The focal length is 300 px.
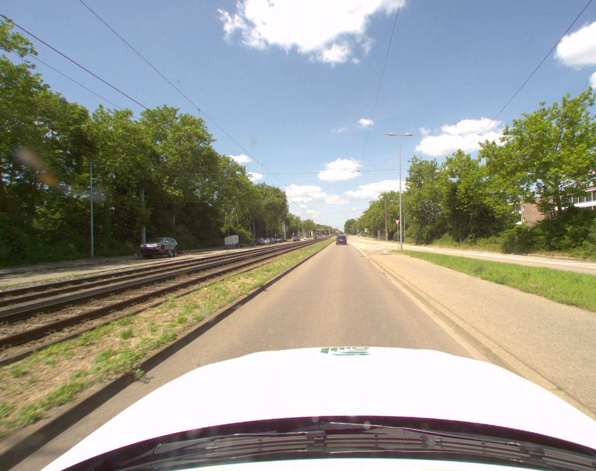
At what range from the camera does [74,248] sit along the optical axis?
92.1 ft

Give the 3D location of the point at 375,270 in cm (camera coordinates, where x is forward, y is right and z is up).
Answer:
(1242, 337, -147)

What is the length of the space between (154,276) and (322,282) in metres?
6.69

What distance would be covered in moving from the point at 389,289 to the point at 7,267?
2492 centimetres

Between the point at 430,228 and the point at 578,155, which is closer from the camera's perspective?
the point at 578,155

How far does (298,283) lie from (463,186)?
26.1 m

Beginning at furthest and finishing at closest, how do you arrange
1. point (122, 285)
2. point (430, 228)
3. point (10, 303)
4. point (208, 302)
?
point (430, 228) > point (122, 285) > point (10, 303) > point (208, 302)

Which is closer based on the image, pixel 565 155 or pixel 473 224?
pixel 565 155

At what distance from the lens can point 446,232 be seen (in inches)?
1592

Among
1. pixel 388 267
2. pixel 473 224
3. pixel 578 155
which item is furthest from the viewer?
pixel 473 224

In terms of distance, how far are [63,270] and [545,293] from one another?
2305cm

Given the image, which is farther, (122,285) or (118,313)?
(122,285)

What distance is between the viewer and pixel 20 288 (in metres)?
10.3

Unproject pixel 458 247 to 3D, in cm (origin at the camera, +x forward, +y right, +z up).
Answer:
(3317, 1918, -140)

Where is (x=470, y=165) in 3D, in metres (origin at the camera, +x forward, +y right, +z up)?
(30.91, 19.33, 7.72)

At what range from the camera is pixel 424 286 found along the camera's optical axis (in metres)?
7.36

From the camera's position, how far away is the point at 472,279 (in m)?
7.71

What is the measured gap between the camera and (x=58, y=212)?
34591mm

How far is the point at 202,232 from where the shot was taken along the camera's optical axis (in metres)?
51.0

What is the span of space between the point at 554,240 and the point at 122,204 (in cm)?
4310

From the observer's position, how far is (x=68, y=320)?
6028mm

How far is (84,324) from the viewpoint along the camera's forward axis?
19.3 feet

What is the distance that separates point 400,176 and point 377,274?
16.5m
